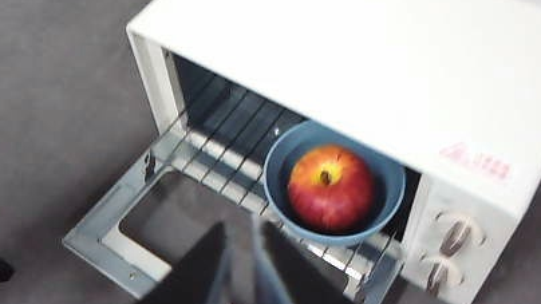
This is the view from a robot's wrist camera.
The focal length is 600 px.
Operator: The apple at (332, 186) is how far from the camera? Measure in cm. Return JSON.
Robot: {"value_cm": 49.5}
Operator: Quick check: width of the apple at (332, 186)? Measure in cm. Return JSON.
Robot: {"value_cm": 7.2}
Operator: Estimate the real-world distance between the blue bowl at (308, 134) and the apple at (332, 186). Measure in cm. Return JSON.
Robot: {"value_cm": 6.3}
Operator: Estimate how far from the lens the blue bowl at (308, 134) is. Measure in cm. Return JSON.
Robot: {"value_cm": 53.9}
